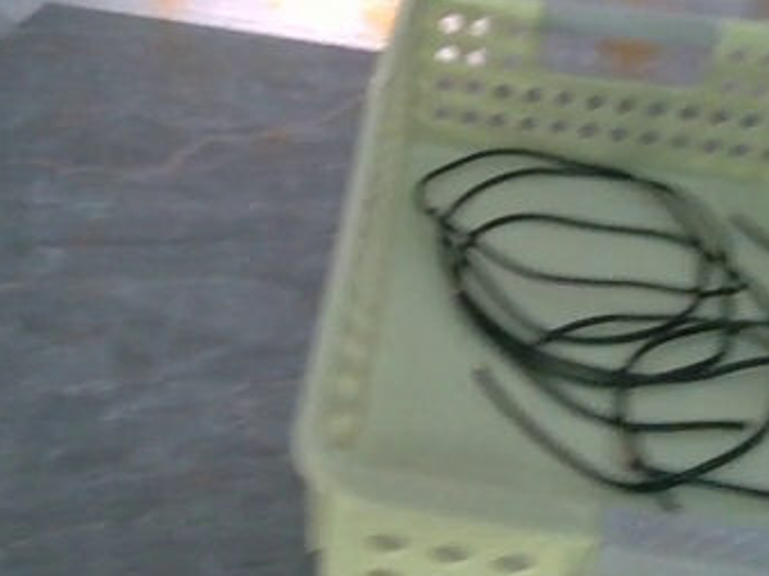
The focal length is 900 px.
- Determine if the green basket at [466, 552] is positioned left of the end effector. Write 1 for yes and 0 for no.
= 0
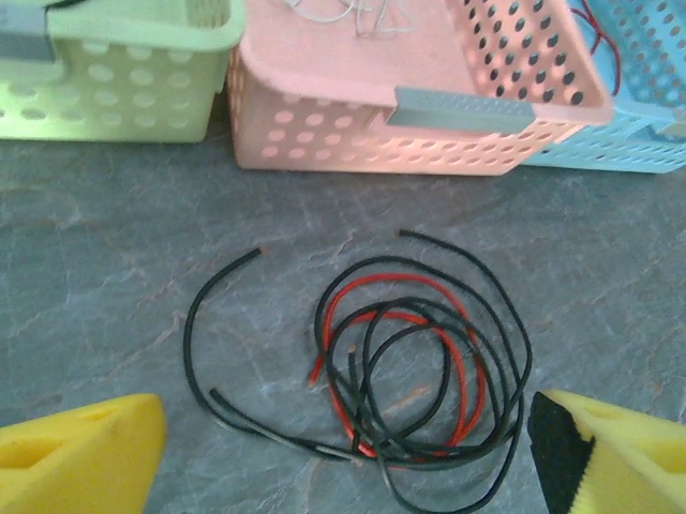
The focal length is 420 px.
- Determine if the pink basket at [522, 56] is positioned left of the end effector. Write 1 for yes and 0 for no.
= 0
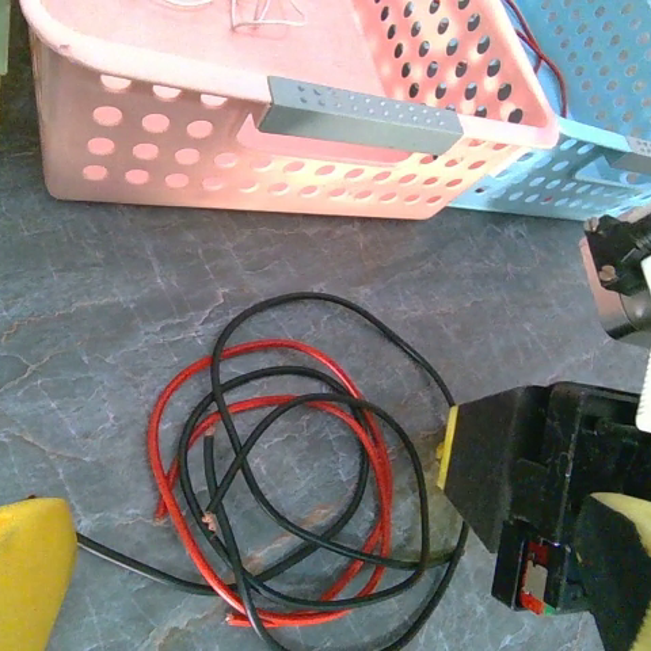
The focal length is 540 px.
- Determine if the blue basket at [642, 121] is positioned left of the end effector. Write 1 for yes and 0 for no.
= 0
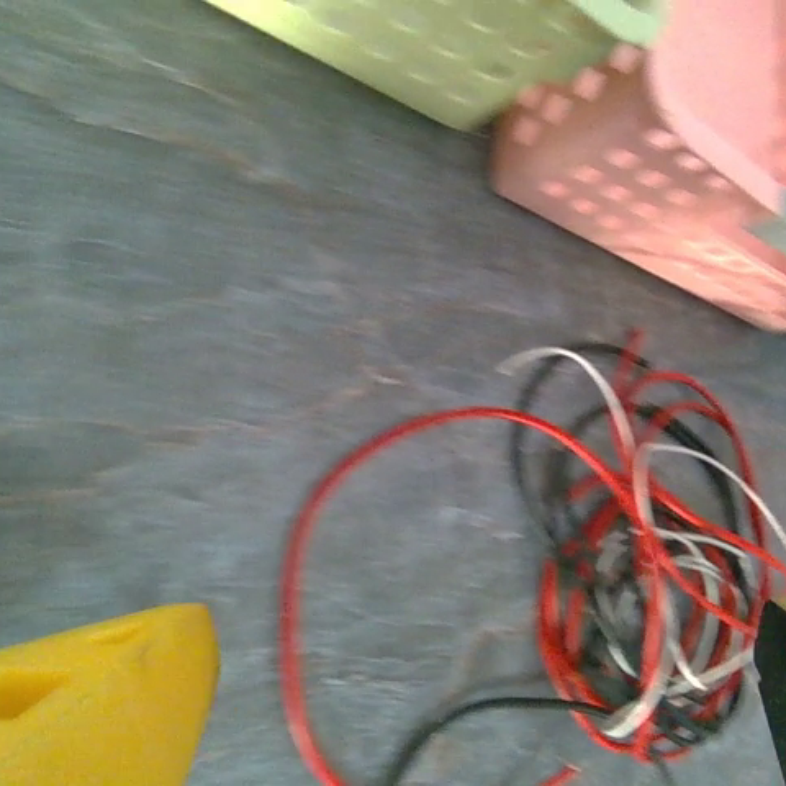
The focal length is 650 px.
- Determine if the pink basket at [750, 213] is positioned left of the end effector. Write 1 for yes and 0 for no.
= 0
